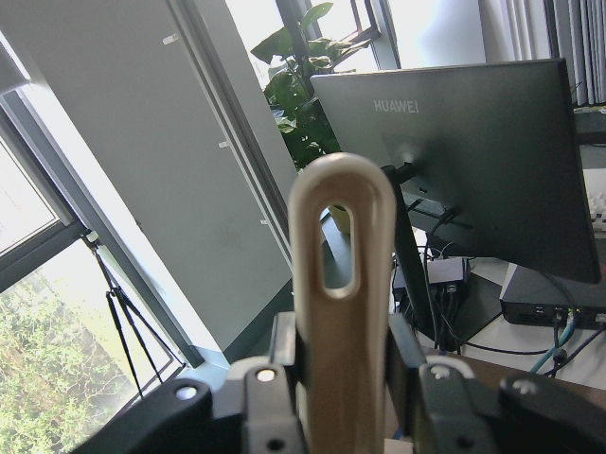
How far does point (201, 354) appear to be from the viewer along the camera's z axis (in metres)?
2.190

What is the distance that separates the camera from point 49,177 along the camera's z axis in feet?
5.629

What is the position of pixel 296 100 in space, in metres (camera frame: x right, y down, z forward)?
(-0.071, -0.654, 2.313)

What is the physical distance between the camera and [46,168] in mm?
1684

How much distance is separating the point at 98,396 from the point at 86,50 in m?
1.445

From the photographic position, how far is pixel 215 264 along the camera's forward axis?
1.955m

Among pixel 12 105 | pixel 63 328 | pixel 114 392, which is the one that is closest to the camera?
pixel 12 105

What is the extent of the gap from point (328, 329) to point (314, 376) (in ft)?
0.057

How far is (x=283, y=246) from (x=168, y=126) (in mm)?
1220

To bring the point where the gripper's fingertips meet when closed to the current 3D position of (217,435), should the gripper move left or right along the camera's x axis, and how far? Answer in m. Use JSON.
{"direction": "left", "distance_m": 0.033}

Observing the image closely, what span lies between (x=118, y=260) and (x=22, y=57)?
848mm

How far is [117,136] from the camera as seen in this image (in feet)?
5.303

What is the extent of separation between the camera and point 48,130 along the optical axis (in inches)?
64.23

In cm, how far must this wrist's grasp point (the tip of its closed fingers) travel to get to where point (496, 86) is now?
44.1

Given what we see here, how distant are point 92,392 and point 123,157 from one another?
106.6cm

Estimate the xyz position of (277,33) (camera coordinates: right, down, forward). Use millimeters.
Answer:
(-159, -945, 2172)

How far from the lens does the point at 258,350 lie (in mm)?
2109

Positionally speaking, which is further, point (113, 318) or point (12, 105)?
point (113, 318)

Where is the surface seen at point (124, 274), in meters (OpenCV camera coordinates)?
(-0.811, 0.214, 1.930)

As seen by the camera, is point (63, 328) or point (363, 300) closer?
point (363, 300)

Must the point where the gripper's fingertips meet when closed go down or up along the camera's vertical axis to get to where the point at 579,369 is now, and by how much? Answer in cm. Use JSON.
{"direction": "down", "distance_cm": 17.3}

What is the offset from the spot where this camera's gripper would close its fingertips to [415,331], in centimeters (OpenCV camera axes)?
(18.6, 16.1, 67.3)

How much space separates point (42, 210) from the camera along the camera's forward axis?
174.8cm

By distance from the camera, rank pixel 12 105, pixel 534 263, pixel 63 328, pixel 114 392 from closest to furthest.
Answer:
pixel 534 263, pixel 12 105, pixel 63 328, pixel 114 392

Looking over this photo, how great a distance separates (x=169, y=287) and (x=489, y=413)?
6.372ft

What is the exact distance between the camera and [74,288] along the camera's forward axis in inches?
72.81
